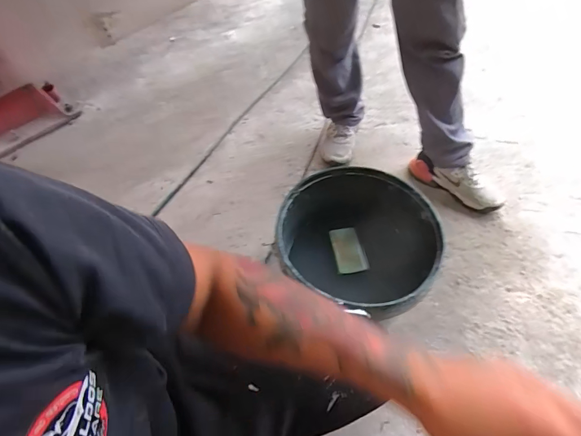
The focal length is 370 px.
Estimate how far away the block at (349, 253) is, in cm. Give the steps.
Opposite edges: (343, 228), (355, 273)
Actual span ≈ 10.2 cm
Span in the image = sqrt((355 - 343)^2 + (273 - 228)^2) = 47 px
Depth = focal length * actual span / span in the image = 370 * 10.2 / 47 = 80.3 cm
